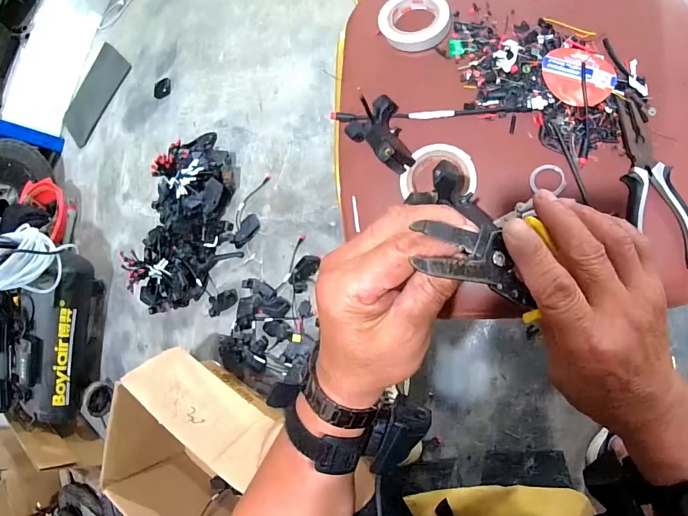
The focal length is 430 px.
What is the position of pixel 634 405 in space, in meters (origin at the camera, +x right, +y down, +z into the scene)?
(0.162, 0.085, 0.191)

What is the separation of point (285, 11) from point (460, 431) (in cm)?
107.5

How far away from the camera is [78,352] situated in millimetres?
1038

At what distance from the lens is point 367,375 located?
0.243 m

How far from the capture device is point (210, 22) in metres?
1.072

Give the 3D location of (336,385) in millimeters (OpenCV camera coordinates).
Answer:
(-6, 79, 258)

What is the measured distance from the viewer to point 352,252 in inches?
9.46

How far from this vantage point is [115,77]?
1204 millimetres

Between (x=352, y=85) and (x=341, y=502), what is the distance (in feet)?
1.228

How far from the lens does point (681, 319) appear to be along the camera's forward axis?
63.1 cm

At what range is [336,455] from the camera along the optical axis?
27.3cm

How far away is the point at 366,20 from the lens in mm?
403

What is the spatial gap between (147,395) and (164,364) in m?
0.082

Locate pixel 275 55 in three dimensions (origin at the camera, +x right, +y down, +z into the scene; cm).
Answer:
(-18.5, -50.0, 97.6)

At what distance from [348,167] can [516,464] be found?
606 millimetres

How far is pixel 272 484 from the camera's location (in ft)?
0.956

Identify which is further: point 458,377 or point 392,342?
point 458,377

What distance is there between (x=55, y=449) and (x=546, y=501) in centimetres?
124.5

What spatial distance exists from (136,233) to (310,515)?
1019 mm
